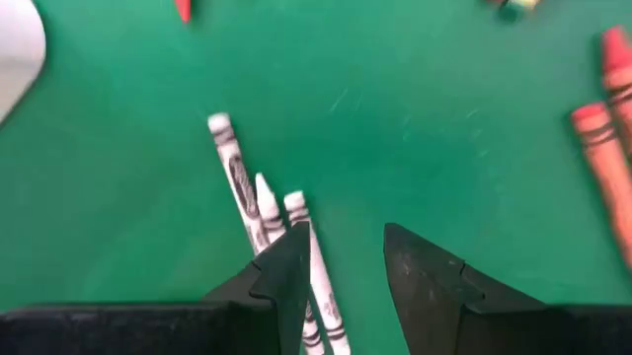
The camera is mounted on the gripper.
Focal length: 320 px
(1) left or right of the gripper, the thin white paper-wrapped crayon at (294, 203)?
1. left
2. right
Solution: 1
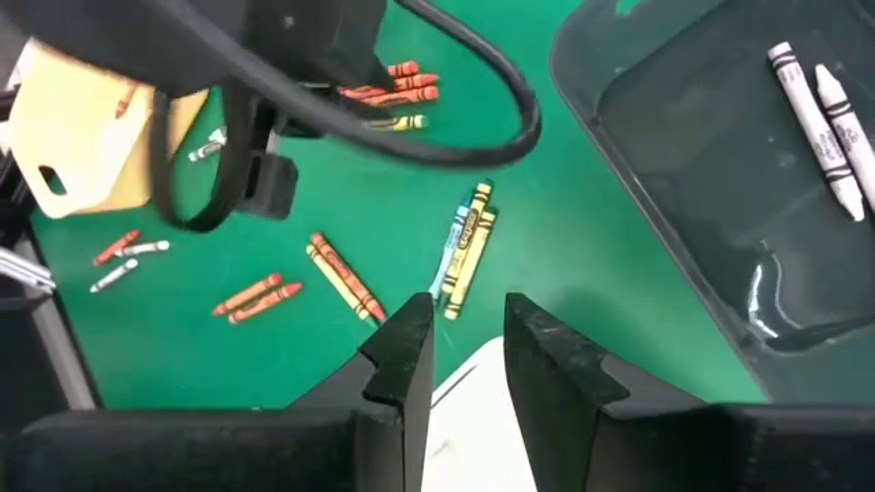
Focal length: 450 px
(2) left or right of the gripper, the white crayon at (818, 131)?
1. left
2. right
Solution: 2
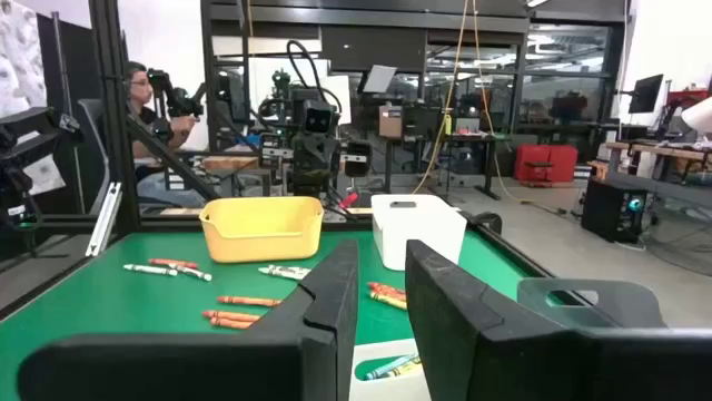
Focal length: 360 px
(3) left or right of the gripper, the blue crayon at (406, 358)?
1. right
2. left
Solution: 1
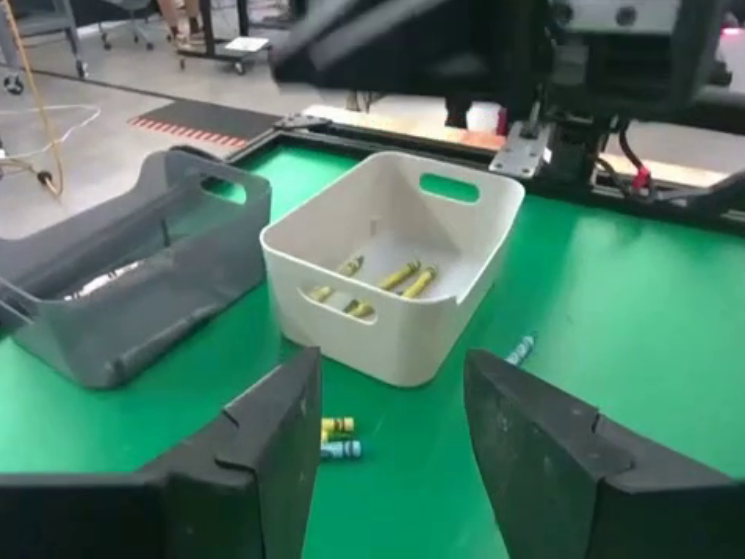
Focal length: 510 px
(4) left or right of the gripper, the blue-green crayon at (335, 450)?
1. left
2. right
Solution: 1
